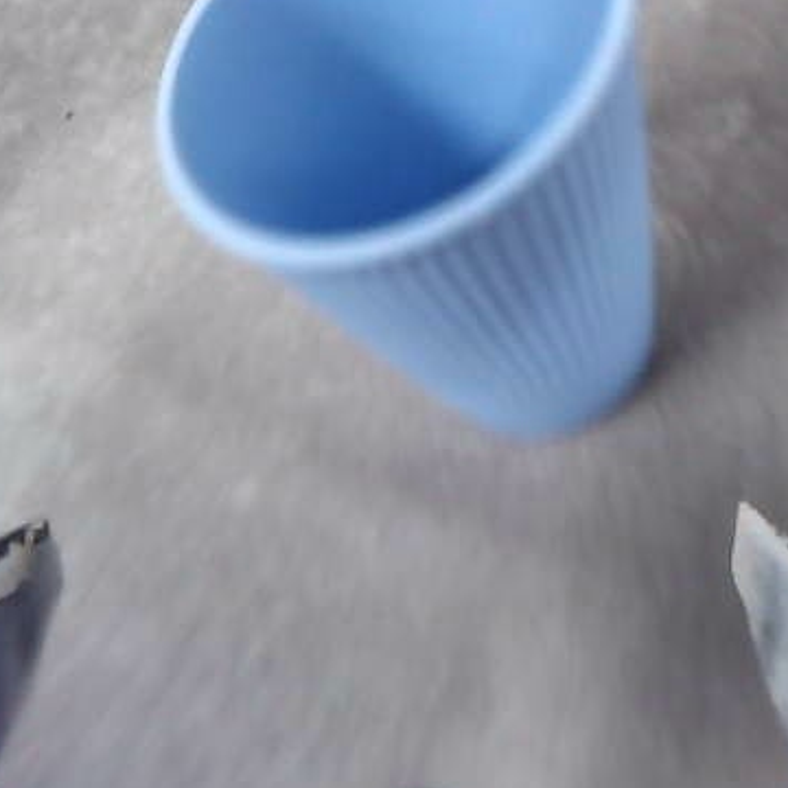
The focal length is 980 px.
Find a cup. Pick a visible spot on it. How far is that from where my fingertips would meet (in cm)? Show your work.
Where the fingertips would meet: at (406, 548), depth: about 13.4 cm
Cup: at (401, 103), depth: about 21.7 cm
Forward = object depth - fingertip depth = 21.7 - 13.4 = 8.3 cm
Right of the fingertips: about -0.1 cm
Down from the fingertips: about -8.2 cm
Distance = sqrt(forward^2 + right^2 + down^2) = sqrt(8.3^2 + (-0.1)^2 + (-8.2)^2) = 11.7 cm
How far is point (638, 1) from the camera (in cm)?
28.1
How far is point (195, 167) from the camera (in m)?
0.168
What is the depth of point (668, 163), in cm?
25.4
